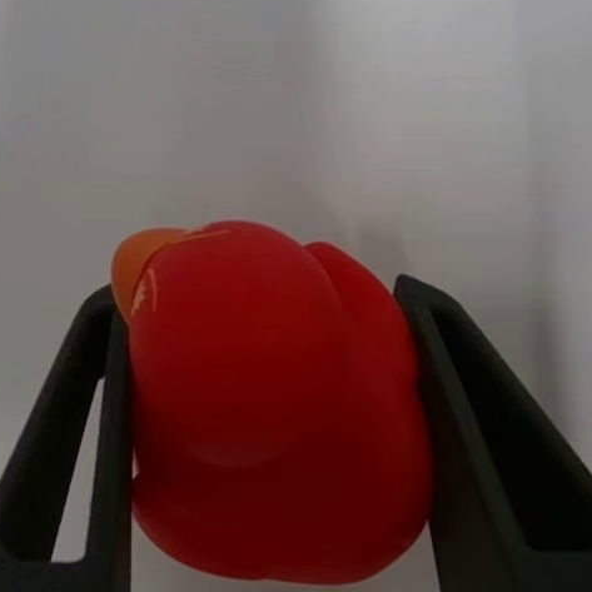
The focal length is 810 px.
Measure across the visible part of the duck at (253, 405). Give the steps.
Physical size ≈ 3.6 cm
Edge pixels: (133, 416), (417, 391)
Apparent size = sqrt((417 - 133)^2 + (416 - 391)^2) = 285 px
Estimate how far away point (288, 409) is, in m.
0.093
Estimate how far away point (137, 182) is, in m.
0.151
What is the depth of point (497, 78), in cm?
14.8
